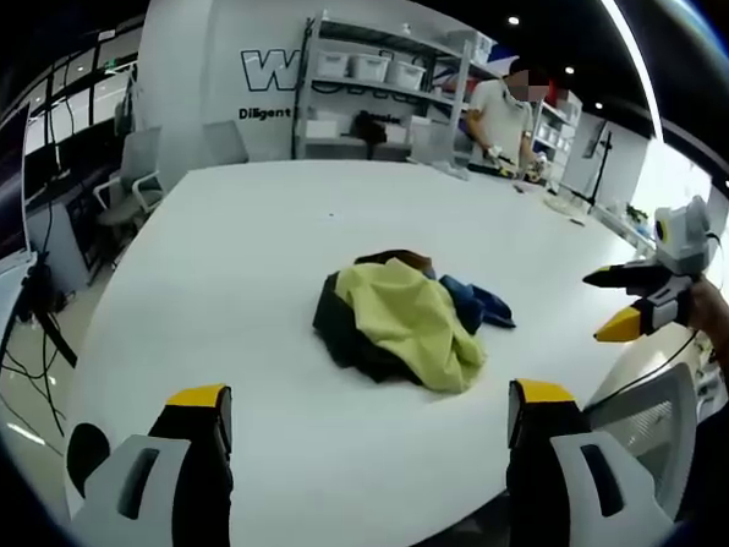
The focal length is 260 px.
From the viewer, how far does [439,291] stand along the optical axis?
0.317 meters

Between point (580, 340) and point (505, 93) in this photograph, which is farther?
point (505, 93)

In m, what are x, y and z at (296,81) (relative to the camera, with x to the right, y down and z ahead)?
(-0.695, -1.932, 2.024)

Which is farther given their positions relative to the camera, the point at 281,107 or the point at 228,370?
the point at 281,107

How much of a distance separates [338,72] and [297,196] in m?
1.774

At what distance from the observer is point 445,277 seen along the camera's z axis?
1.212 feet

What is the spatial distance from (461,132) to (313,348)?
3513mm

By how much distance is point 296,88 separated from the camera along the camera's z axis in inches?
81.54

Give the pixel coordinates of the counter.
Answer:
(253, 246)

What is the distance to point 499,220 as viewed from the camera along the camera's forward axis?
2.444 feet

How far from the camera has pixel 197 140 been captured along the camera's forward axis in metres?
1.764

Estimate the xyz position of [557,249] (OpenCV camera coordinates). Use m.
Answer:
(0.608, -0.076, 0.653)

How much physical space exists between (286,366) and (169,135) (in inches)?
95.52

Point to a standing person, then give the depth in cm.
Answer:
[500,118], 122.7 cm

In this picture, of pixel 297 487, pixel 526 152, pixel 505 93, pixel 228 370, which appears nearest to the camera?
pixel 297 487

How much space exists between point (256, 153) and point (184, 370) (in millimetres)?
2580

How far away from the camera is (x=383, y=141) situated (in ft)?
7.071

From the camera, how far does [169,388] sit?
8.20 inches

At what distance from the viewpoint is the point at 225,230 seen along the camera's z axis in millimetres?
484
